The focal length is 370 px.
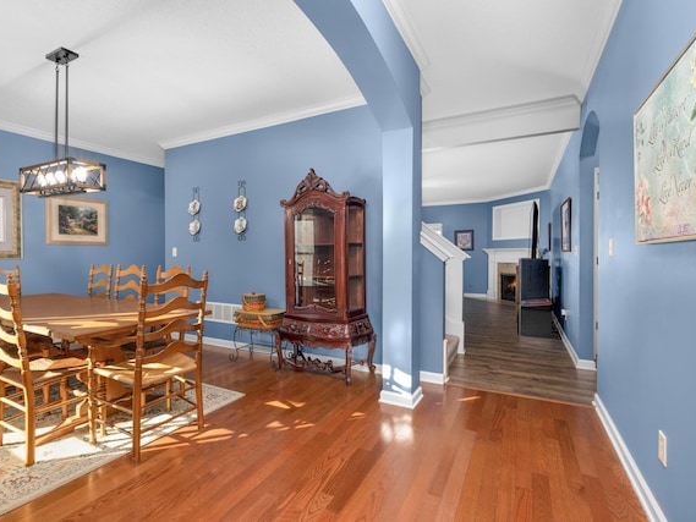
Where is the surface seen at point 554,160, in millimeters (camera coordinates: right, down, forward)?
(3179, -1547, 5768)

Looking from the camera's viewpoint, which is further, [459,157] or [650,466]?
[459,157]

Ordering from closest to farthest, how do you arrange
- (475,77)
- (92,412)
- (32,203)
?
1. (92,412)
2. (475,77)
3. (32,203)

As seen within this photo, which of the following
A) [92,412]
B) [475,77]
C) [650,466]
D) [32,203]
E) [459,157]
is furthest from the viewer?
[459,157]

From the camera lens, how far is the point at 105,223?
4764mm

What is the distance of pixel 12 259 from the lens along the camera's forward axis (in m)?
3.89

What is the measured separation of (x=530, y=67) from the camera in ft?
9.78

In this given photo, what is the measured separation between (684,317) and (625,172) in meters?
1.06

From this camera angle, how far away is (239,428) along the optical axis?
237 cm

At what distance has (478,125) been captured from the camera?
156 inches

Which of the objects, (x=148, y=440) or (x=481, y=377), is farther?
(x=481, y=377)

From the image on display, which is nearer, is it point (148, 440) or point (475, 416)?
point (148, 440)

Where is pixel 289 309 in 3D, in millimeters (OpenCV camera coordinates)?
(-559, 463, 3441)

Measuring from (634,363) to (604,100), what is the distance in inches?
70.2

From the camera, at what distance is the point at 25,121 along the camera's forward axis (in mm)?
3845

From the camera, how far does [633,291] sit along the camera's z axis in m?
1.94

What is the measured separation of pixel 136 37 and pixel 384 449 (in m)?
3.17

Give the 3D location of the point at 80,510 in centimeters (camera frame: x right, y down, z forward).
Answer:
(-120, 111, 159)

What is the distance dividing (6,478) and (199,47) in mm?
2860

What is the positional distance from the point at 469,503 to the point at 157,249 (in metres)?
5.27

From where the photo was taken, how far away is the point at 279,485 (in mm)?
1794

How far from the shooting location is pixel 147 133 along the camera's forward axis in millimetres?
4386

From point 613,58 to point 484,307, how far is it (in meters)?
6.20
